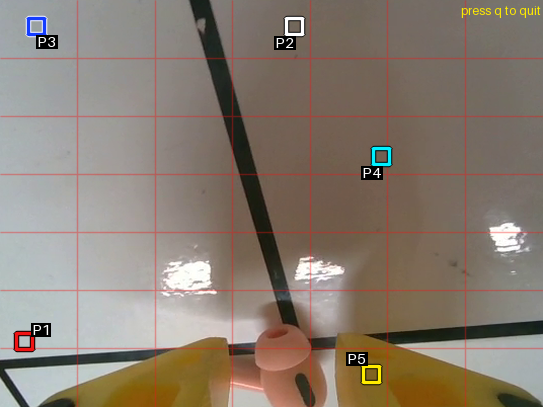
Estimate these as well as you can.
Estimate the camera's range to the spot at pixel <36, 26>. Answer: ~8.0 cm.
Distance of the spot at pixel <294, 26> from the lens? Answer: ~7.2 cm.
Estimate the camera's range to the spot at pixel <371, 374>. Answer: ~6.9 cm.
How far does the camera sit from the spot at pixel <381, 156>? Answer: ~7.9 cm.
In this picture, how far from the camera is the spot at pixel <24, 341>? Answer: ~12.1 cm.
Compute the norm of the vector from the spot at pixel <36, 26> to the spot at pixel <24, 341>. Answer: ~9.2 cm.
